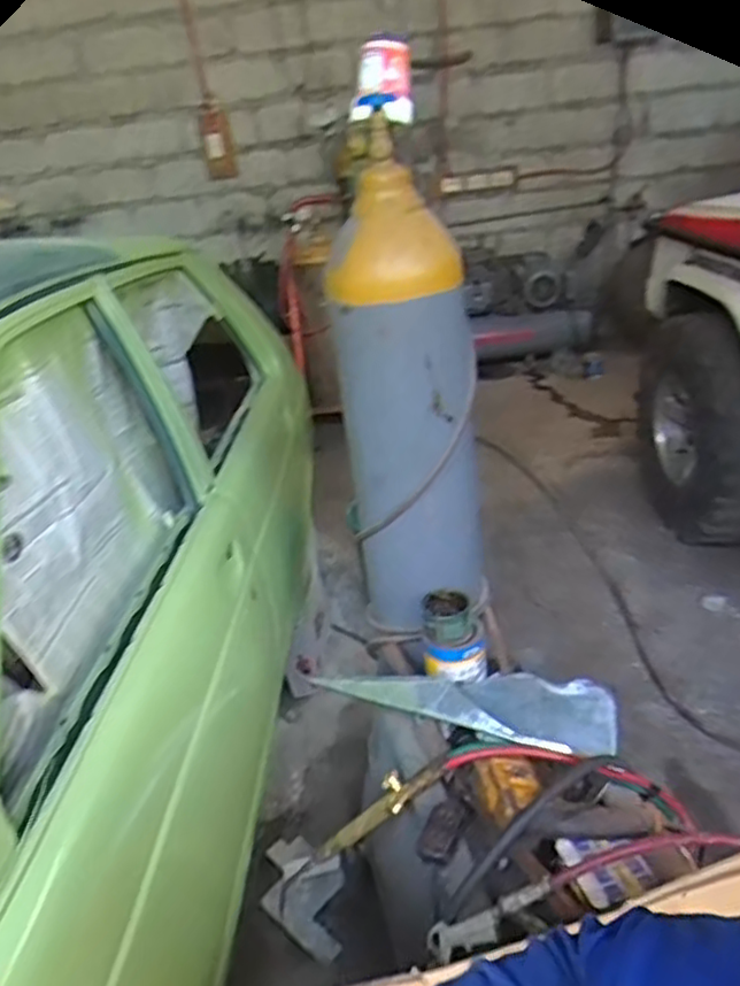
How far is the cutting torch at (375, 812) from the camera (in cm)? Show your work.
Edge pixels: (314, 861), (441, 756)
True span ≈ 25.5 cm
Span in pixels = √((441 − 314)² + (861 − 756)²) = 165 px
Focal length ≈ 740 px
Distance = focal length × true span / span in pixels = 740 × 25.5 / 165 = 114.4 cm
